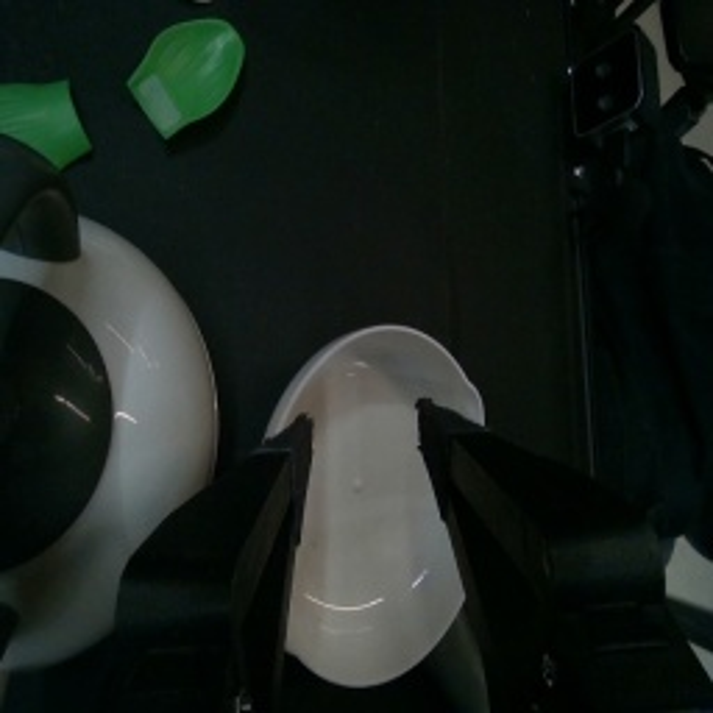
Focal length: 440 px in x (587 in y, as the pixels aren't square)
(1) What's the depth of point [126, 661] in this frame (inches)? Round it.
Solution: 3 in
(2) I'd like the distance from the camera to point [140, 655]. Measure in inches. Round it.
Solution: 3 in
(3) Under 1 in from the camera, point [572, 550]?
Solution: no
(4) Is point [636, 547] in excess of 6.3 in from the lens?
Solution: no
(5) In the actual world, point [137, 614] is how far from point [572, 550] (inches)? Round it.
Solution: 3 in
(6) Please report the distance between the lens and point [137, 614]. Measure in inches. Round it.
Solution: 3 in
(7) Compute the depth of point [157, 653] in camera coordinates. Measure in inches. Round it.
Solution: 3 in
